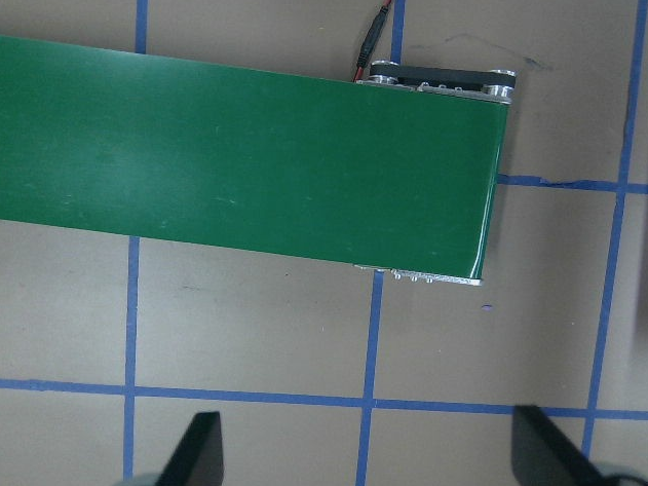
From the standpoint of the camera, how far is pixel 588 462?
0.367ft

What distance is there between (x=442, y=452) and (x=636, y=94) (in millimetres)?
415

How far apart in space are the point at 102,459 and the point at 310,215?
34.6 cm

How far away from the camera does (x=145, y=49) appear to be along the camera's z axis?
1.478ft

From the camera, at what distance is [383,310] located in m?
0.484

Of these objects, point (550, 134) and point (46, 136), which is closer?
point (46, 136)

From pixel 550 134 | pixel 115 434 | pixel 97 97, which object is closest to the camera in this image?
pixel 97 97

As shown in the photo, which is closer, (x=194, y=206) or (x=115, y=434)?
(x=194, y=206)

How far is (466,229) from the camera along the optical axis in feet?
1.341

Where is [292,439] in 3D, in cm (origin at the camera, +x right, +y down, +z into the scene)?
(-3.3, 20.5, 49.9)

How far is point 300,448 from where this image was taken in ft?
1.641

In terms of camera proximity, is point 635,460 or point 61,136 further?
point 635,460

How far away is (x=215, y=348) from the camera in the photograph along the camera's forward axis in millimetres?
486

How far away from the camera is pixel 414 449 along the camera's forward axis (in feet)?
1.648

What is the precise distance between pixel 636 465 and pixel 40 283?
2.148 feet

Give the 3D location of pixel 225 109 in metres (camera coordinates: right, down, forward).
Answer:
(-0.082, -0.111, 0.395)

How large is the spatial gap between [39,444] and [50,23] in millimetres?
421

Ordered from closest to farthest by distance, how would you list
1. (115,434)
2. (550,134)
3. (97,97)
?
(97,97) → (550,134) → (115,434)

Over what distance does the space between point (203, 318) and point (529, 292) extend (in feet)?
1.093

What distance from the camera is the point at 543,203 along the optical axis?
1.553 ft

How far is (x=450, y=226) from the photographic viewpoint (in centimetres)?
40.8

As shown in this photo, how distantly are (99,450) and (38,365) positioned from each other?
10.8cm

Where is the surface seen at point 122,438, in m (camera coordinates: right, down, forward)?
(-0.209, 0.203, 0.497)
